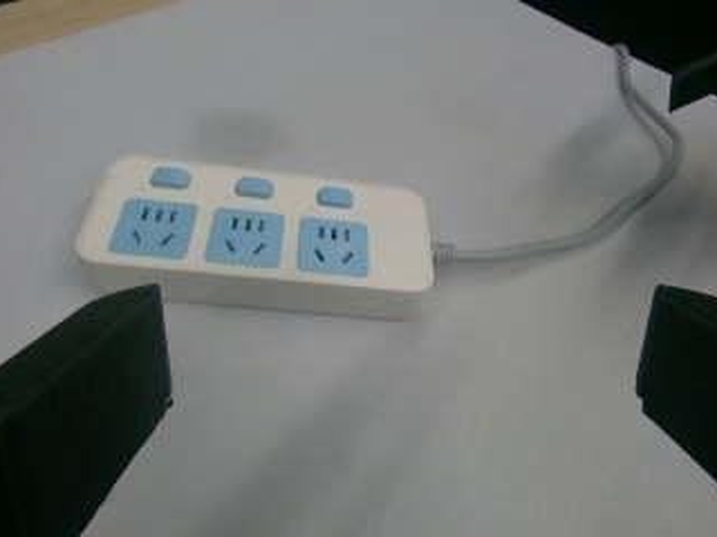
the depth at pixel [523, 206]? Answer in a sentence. It's 12.8 inches away.
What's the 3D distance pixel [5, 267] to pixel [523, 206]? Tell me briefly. Looks like 11.8 inches.
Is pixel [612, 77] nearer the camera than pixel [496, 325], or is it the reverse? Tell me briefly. Pixel [496, 325].
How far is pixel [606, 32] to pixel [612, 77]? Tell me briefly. 7.9 inches
